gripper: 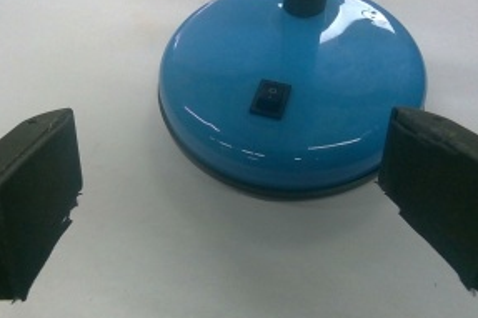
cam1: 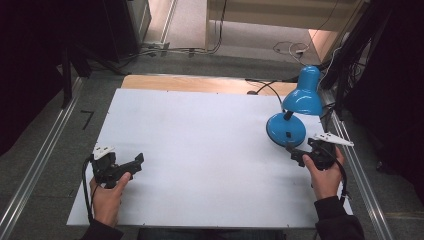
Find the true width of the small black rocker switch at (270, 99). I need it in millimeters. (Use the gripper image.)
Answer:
15
